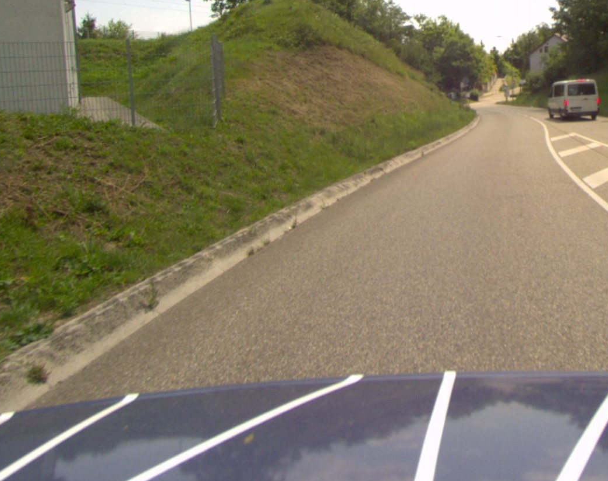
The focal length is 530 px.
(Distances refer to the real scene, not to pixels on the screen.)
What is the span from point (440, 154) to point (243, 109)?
252 inches

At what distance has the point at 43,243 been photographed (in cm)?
562

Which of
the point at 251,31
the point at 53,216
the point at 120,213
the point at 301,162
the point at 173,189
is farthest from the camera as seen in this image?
the point at 251,31

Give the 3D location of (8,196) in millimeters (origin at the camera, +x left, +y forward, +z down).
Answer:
(2671, 6047, -511)

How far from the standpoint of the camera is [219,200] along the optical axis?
7.61m

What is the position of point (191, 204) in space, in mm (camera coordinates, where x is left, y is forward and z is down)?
(1299, 7363, -500)

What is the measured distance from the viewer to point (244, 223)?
7.24 metres

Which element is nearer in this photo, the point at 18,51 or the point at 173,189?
the point at 173,189

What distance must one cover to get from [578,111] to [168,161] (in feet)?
77.0

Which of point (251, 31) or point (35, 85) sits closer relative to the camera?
point (35, 85)

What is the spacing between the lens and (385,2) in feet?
211

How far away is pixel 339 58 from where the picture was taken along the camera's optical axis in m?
20.6

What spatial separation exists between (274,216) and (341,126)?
298 inches

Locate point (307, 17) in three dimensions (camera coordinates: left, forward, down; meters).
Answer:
(-0.06, 21.46, -9.08)

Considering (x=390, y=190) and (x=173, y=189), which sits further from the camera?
(x=390, y=190)

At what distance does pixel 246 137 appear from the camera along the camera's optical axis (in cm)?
1054

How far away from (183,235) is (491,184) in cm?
635

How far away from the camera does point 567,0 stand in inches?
1708

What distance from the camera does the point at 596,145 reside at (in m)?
15.6

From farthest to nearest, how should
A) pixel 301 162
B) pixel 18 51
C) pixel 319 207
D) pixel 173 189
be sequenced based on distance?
pixel 301 162, pixel 18 51, pixel 319 207, pixel 173 189

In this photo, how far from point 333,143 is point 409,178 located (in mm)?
2224

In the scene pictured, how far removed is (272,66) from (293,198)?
8255 mm

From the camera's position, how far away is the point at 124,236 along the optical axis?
6.09 meters
